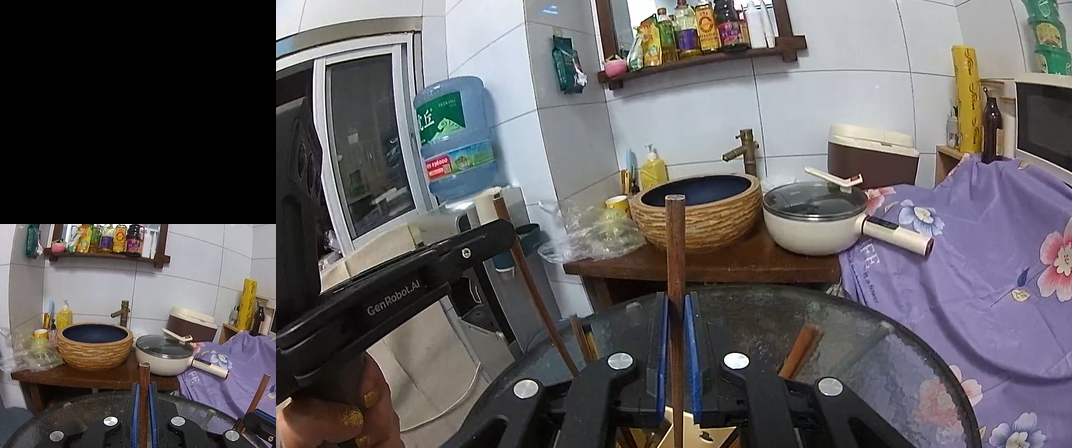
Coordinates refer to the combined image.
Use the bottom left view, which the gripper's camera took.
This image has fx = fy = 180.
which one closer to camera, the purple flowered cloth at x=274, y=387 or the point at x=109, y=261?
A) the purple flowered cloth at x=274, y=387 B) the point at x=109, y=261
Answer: A) the purple flowered cloth at x=274, y=387
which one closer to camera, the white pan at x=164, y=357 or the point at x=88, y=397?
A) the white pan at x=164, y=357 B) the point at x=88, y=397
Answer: B) the point at x=88, y=397
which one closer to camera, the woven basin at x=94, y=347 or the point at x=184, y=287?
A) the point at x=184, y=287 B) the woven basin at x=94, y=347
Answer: B) the woven basin at x=94, y=347
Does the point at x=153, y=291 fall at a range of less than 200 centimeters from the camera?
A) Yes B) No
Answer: A) Yes
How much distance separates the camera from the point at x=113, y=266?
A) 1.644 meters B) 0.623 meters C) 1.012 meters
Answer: C) 1.012 meters
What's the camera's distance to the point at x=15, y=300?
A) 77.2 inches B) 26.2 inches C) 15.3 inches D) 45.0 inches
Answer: B) 26.2 inches
